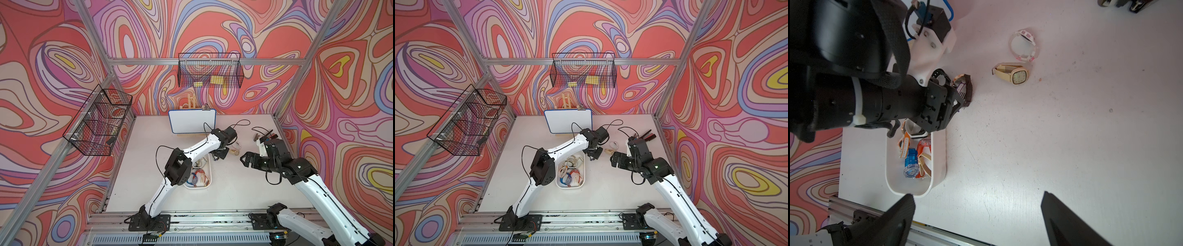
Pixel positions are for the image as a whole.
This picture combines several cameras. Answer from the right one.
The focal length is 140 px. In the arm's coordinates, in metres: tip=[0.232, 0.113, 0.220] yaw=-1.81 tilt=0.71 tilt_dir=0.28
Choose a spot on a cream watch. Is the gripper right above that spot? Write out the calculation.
Cream watch: pixel (1015, 74)
Spot straight below the gripper: (1021, 162)
Offset right in the image ≈ -0.003 m
Offset up in the image ≈ 0.170 m
Image right, in the arm's axes = (cos(yaw), sin(yaw)) = (cos(-1.81), sin(-1.81)) = (-0.237, -0.972)
Image up, in the arm's axes = (-sin(yaw), cos(yaw)) = (0.972, -0.237)
Move = offset right · image right + offset up · image up = -0.003 · (-0.237, -0.972) + 0.170 · (0.972, -0.237) = (0.166, -0.037) m
Goal = tip + move = (0.232, 0.113) + (0.166, -0.037) = (0.398, 0.076) m
Distance to move = √(0.166² + (-0.037)²) = 0.170 m
Lined up (within 0.02 m)? 0.170 ≥ 0.02, so no
